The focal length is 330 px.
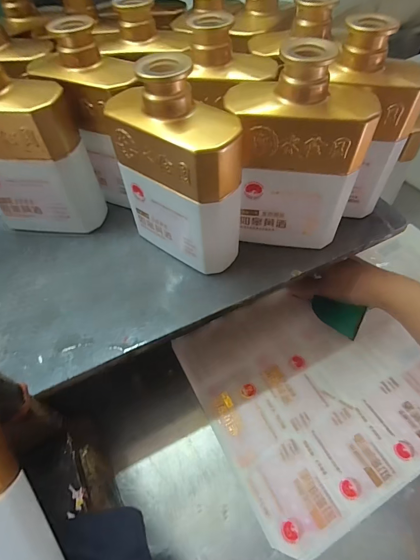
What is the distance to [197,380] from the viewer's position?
38.3 centimetres

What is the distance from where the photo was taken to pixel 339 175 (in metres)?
0.263

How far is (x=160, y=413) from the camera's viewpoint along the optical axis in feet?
1.223

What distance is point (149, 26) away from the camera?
31.0 centimetres

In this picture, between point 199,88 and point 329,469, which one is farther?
point 329,469

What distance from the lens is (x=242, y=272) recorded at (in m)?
0.325

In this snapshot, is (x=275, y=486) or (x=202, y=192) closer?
(x=202, y=192)

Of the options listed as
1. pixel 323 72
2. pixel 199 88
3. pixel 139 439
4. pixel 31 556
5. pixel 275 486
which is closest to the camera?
pixel 31 556

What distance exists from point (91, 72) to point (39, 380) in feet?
0.862

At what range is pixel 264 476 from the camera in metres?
0.324

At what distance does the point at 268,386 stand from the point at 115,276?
210mm

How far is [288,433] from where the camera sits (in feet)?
1.137

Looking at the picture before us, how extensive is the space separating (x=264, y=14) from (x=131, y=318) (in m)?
0.347

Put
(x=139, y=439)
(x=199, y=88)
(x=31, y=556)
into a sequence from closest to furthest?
(x=31, y=556) < (x=199, y=88) < (x=139, y=439)

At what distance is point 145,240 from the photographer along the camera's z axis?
35.3cm

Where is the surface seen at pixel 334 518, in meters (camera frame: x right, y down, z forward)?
(0.113, 0.217, 0.299)

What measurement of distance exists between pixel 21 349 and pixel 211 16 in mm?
317

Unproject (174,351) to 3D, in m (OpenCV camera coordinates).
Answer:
(-0.043, 0.086, 0.397)

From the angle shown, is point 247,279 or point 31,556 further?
point 247,279

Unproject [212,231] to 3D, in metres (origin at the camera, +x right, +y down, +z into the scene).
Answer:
(0.002, -0.041, 0.275)

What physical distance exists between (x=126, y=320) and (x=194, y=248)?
9.0 cm

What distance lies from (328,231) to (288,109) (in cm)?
12.8

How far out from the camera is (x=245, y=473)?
1.075 ft
